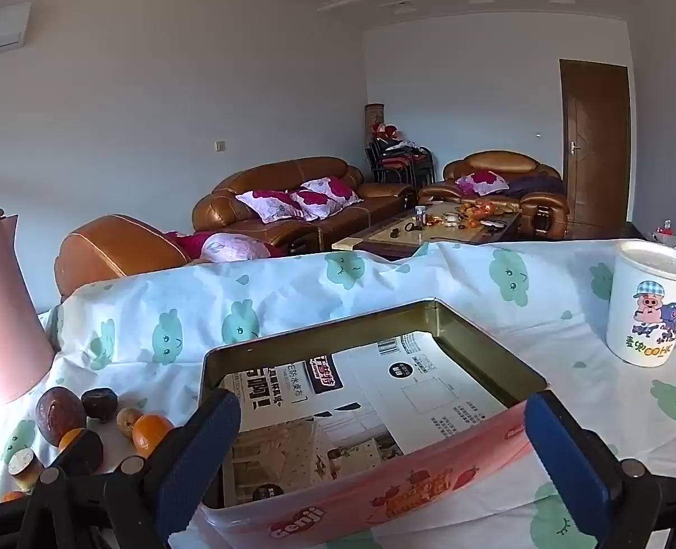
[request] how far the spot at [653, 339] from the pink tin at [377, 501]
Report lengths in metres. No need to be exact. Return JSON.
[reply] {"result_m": 0.26}
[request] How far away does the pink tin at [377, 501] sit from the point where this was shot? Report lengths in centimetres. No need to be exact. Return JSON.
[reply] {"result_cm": 14}
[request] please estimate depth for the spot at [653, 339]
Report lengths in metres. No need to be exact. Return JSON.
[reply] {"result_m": 0.20}
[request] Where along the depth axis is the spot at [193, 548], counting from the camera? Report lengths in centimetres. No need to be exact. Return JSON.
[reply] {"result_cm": 13}
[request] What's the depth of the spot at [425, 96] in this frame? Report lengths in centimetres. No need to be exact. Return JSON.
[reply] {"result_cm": 400}
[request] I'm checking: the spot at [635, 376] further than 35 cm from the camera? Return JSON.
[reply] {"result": false}
